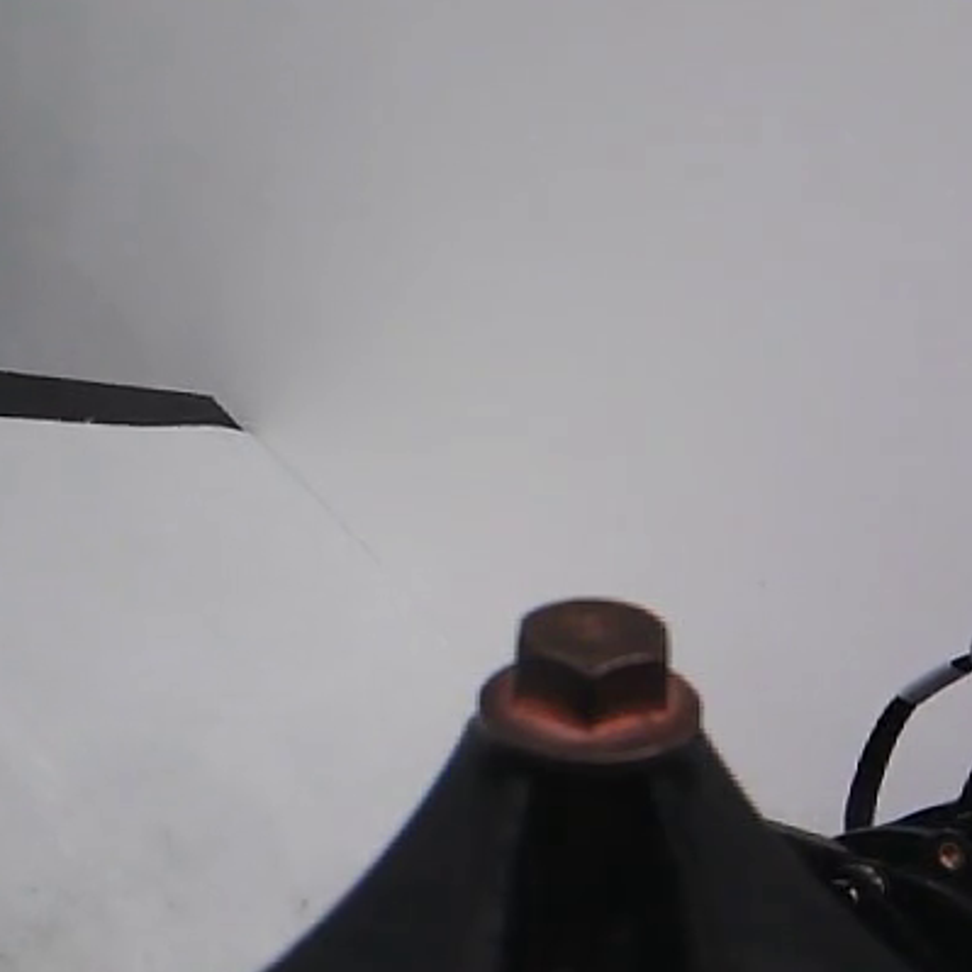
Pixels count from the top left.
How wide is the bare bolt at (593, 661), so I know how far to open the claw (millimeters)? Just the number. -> 13
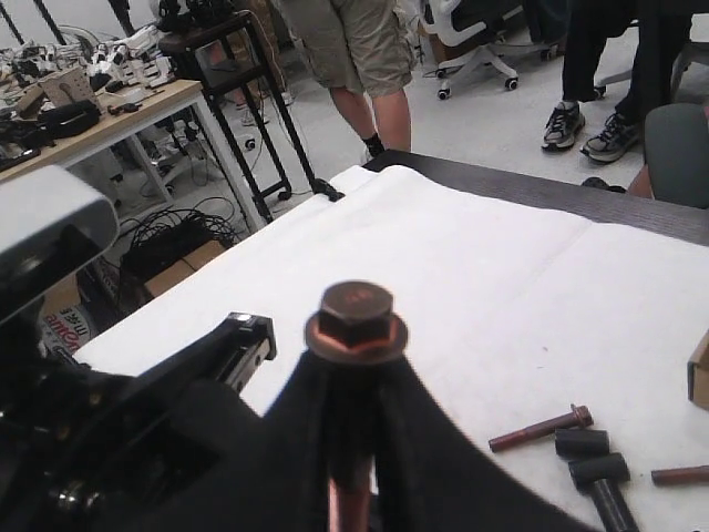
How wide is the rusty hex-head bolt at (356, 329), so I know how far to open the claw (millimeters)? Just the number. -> 19
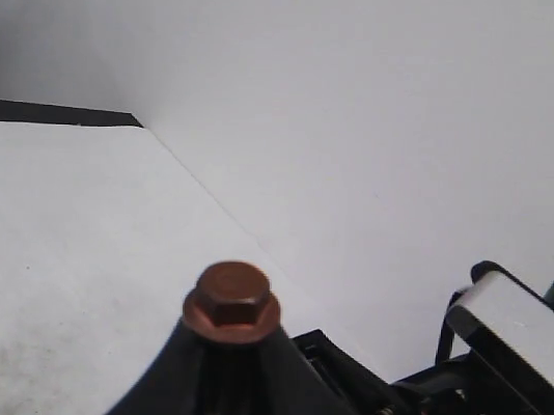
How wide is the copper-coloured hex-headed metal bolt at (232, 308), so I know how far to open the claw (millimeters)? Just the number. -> 20
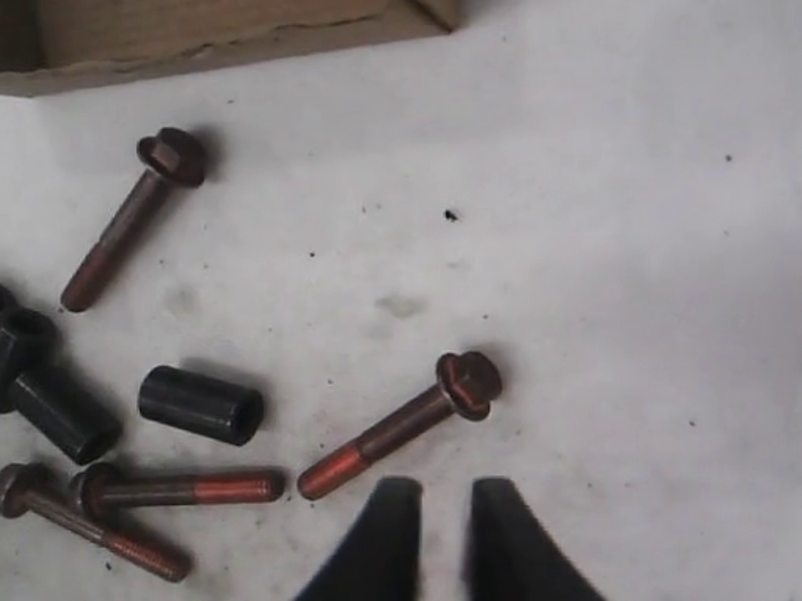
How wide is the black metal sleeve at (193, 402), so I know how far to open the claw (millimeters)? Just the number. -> 17
